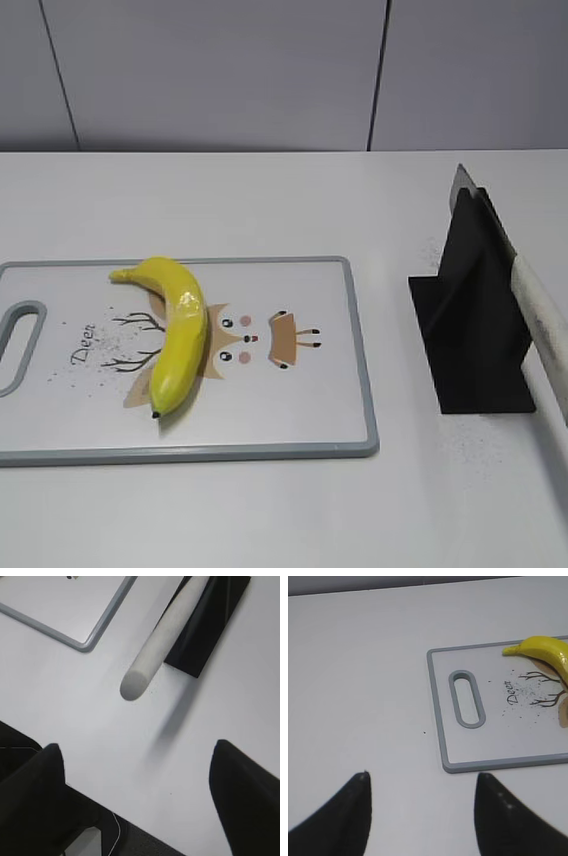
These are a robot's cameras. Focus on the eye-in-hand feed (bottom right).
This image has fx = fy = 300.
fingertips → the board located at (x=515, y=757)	0.276 meters
